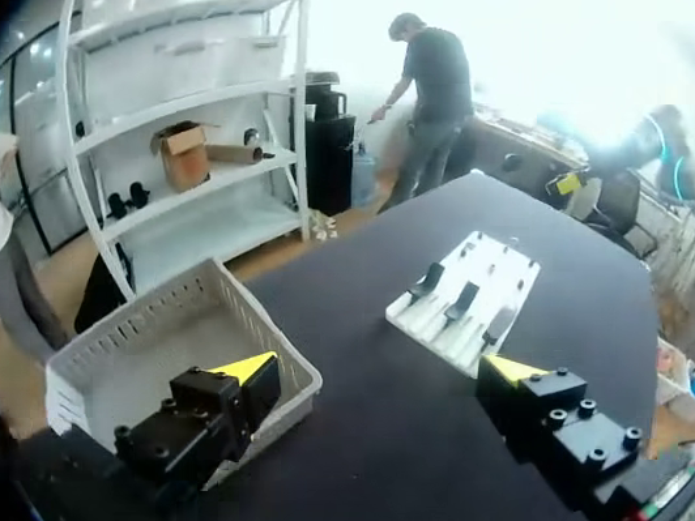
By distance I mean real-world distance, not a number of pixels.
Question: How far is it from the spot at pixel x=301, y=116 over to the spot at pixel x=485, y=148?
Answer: 163.4 cm

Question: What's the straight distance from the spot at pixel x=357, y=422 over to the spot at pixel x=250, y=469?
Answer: 12.5 cm

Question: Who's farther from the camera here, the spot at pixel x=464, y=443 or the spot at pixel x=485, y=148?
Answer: The spot at pixel x=485, y=148

